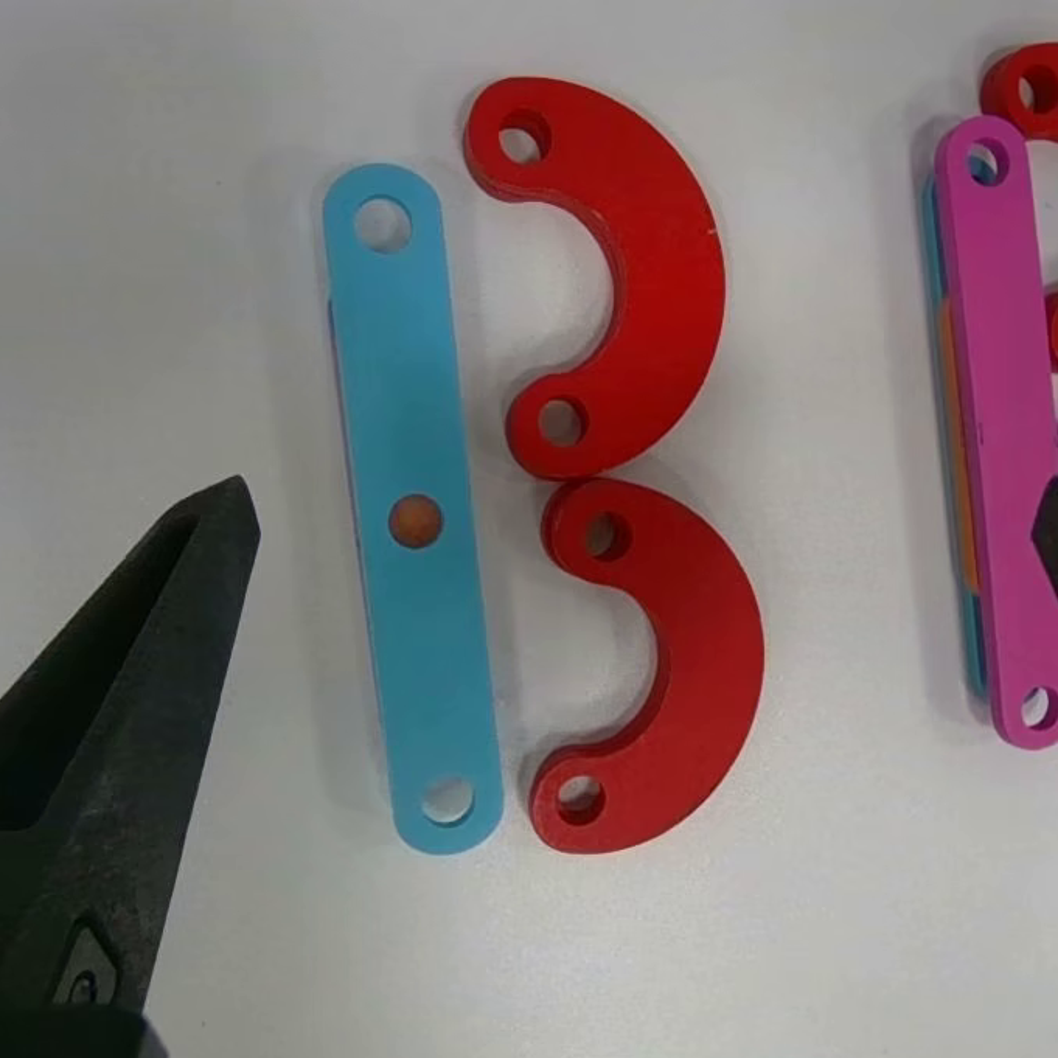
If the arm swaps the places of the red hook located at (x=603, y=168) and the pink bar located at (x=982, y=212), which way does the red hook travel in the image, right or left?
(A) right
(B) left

A

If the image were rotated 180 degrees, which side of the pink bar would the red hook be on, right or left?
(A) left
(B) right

B

